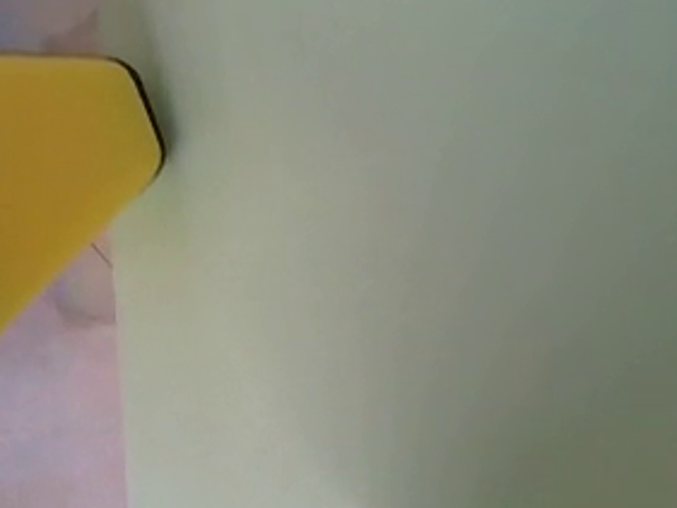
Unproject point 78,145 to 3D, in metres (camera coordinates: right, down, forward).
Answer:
(-0.031, -0.013, 0.114)

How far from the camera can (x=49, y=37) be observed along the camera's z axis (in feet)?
0.458

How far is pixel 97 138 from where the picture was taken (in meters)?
0.116

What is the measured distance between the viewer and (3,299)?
0.343 feet

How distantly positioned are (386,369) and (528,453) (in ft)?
0.064

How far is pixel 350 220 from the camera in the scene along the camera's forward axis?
0.108m

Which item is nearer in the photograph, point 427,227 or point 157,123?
point 427,227

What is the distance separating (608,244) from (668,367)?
0.012 metres

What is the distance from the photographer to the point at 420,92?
9.7 cm

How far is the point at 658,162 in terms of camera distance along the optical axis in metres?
0.082

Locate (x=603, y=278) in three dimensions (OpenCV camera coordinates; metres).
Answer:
(0.024, 0.002, 0.088)

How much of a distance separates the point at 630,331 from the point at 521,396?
1.4cm

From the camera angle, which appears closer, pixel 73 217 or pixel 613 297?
pixel 613 297

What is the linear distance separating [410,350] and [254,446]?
0.116 ft

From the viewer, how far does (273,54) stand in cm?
11.0

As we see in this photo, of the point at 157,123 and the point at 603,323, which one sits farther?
the point at 157,123

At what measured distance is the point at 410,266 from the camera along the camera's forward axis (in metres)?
0.103

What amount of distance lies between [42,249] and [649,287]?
6.6 cm

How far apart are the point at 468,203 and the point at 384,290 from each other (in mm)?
16

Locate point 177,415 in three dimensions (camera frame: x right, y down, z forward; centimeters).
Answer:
(-2.5, 2.5, 14.2)

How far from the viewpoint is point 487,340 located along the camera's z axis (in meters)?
0.099
